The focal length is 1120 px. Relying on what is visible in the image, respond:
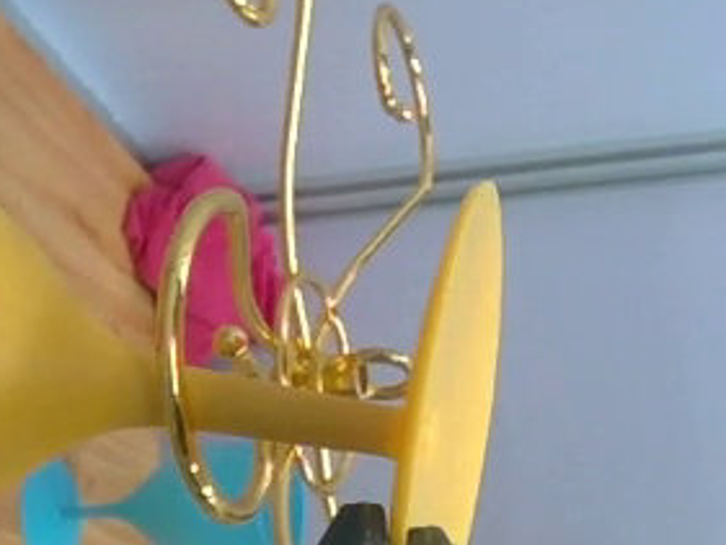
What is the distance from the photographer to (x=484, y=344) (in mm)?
187

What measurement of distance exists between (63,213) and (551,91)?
383mm

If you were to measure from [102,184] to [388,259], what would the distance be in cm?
26.4

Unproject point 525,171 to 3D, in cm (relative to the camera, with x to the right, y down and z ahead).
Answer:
(14.0, -8.4, 97.3)

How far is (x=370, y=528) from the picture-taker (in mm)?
141

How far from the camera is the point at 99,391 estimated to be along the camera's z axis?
6.90 inches

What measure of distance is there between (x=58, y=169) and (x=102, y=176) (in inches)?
2.53

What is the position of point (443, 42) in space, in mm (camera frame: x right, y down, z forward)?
(59, -166, 842)

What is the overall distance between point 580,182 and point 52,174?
0.43 meters

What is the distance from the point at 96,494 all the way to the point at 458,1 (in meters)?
0.43

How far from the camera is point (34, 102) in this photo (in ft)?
2.58

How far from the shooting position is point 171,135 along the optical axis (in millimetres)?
959

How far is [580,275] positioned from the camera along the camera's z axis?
3.088 ft

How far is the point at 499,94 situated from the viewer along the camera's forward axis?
2.952ft

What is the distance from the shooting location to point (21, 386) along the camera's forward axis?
167 millimetres

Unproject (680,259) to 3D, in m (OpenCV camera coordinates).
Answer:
(0.262, -0.009, 0.920)

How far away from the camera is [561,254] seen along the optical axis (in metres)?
0.95
